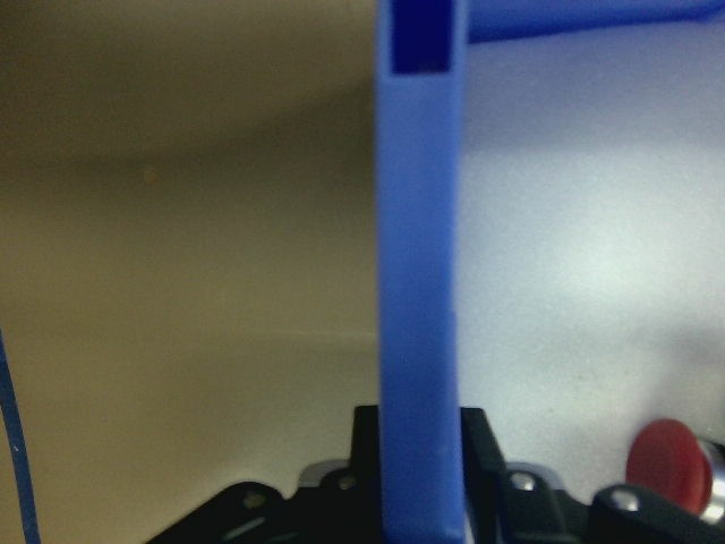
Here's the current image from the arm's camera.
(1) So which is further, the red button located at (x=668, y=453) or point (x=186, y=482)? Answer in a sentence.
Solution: Comparing the red button located at (x=668, y=453) with point (x=186, y=482), the object at greater depth is point (x=186, y=482).
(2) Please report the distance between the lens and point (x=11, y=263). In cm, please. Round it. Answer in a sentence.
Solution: The distance between the camera and point (x=11, y=263) comes out to 25 centimetres.
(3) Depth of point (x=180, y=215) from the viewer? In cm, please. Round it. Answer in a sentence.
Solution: The depth of point (x=180, y=215) is 23 centimetres.
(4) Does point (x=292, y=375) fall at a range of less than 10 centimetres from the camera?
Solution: no
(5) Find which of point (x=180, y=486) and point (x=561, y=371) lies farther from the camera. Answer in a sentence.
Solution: Between point (x=180, y=486) and point (x=561, y=371), the one lying at greater depth is point (x=180, y=486).
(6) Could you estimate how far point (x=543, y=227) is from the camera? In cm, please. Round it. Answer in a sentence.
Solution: Seen from the camera, point (x=543, y=227) lies at a depth of 20 centimetres.
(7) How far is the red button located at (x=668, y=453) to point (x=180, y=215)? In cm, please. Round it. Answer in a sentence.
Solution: Point (x=180, y=215) lies at a distance from the red button located at (x=668, y=453) of about 22 centimetres.
